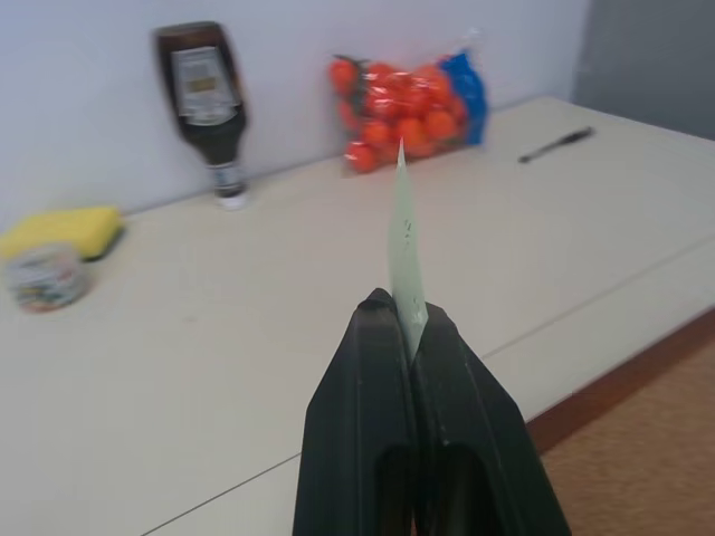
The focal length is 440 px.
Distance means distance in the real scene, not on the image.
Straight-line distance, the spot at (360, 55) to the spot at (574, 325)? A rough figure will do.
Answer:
About 450 millimetres
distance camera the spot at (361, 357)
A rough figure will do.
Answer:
About 70 millimetres
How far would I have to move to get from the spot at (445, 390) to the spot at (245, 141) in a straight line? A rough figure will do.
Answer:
About 564 millimetres
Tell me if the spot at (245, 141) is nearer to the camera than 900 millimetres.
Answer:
Yes
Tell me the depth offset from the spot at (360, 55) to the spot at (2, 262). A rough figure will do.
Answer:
About -140 millimetres
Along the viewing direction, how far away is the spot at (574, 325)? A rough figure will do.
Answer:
About 330 millimetres
